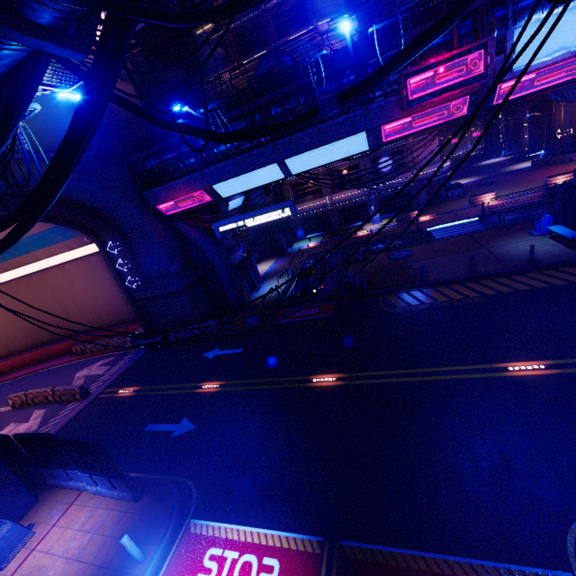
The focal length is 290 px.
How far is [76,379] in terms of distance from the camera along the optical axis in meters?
21.2

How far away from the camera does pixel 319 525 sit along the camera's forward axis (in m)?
7.85

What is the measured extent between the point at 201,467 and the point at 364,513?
610cm

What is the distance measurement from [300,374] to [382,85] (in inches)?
565

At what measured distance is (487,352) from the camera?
11.6 metres

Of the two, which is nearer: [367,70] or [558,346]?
[558,346]

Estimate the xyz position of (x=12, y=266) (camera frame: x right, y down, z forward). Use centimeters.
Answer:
(-2251, -173, 2350)

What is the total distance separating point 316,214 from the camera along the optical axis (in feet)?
124

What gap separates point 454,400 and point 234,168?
15.9 meters

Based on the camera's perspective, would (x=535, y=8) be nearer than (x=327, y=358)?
Yes

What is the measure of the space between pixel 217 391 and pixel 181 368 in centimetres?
448

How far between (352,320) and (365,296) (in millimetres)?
2976

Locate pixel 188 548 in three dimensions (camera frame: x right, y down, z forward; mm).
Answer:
(-2873, 7527, 8320)

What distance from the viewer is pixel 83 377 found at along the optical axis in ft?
69.3

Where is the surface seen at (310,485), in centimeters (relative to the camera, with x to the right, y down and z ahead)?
(68, 611, 891)

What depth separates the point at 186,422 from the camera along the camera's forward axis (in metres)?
13.2

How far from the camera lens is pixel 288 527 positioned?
8023 millimetres

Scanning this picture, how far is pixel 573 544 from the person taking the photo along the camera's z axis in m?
6.08

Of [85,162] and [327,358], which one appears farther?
[85,162]

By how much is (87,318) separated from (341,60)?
2704 cm

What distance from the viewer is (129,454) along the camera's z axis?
12.5 meters

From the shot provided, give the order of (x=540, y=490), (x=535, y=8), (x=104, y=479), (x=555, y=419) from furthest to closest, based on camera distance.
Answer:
(x=104, y=479) > (x=555, y=419) > (x=540, y=490) > (x=535, y=8)

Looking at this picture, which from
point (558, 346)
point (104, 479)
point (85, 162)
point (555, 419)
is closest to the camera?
point (555, 419)
